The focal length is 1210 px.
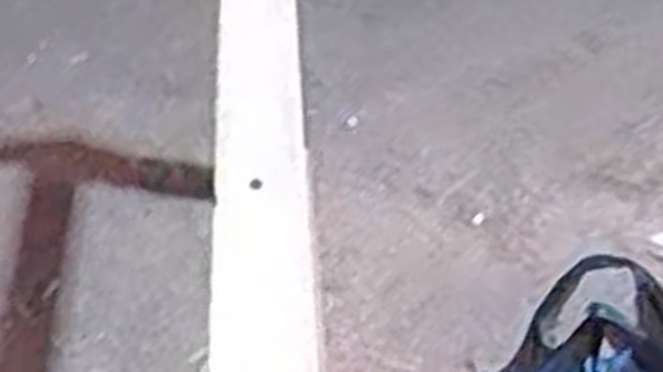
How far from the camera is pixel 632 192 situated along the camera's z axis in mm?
1582

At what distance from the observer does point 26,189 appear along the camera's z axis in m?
1.792

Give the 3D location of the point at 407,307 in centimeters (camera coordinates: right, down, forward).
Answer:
(9.3, 15.0, 148.7)

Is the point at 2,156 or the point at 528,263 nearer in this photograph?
the point at 528,263

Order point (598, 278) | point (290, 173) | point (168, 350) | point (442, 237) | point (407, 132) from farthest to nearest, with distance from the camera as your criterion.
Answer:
1. point (407, 132)
2. point (442, 237)
3. point (168, 350)
4. point (598, 278)
5. point (290, 173)

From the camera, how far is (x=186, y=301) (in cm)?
147.4

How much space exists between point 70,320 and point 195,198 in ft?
0.923

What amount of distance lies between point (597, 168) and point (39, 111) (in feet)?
2.920

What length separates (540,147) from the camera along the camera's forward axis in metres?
1.693

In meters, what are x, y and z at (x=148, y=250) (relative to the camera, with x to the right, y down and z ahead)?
(-0.240, 0.086, 1.597)

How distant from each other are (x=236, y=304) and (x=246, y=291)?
10 mm

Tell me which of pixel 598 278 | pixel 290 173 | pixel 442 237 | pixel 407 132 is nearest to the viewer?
pixel 290 173

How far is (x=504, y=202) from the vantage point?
5.279 ft

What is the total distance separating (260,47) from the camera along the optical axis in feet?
2.073

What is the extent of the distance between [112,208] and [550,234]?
0.609 meters

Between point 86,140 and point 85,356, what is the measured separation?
0.511 metres

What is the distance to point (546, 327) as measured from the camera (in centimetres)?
83.2

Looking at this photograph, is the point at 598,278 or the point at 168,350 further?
the point at 168,350

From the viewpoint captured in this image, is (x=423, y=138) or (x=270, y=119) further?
(x=423, y=138)

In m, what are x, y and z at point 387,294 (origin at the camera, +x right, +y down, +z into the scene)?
(0.070, 0.136, 1.512)

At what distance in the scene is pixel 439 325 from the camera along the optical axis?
4.682 ft

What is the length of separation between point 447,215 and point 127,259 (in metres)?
0.424

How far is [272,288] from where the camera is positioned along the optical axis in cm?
50.4
